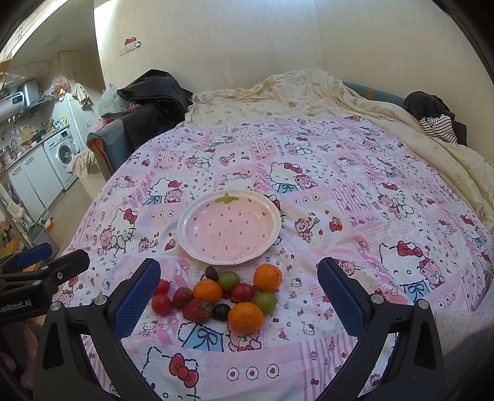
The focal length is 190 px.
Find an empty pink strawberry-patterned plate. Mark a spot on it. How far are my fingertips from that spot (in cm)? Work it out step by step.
Where the fingertips would meet: at (240, 257), depth ≈ 12.9 cm
Empty pink strawberry-patterned plate: at (230, 228), depth ≈ 38.2 cm
Forward = object depth - fingertip depth = 38.2 - 12.9 = 25.3 cm
Right of the fingertips ≈ -2.0 cm
Down from the fingertips ≈ 1.0 cm
Distance = √(forward² + right² + down²) = √(25.3² + (-2.0)² + 1.0²) = 25.4 cm
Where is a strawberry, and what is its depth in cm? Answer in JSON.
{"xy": [197, 310], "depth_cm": 21.3}
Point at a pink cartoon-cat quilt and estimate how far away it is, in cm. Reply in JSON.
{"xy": [355, 191], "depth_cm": 38.0}
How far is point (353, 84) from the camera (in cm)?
100.5
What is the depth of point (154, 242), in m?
0.363
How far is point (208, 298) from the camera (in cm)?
24.1
